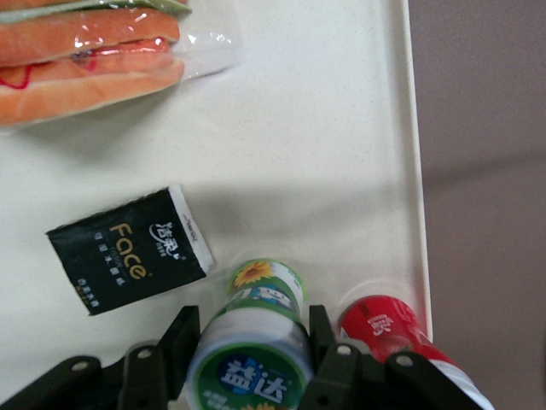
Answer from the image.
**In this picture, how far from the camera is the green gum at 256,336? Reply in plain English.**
The scene depth at the green gum at 256,336 is 12.6 centimeters.

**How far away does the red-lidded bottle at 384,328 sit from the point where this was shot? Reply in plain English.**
Seen from the camera, the red-lidded bottle at 384,328 lies at a depth of 18.4 centimeters.

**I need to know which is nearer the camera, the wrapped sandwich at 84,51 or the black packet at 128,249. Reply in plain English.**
Measured from the camera, the closer of the wrapped sandwich at 84,51 and the black packet at 128,249 is the wrapped sandwich.

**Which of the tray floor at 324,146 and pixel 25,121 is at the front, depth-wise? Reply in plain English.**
Checking the tray floor at 324,146 against pixel 25,121, the one with less depth is pixel 25,121.

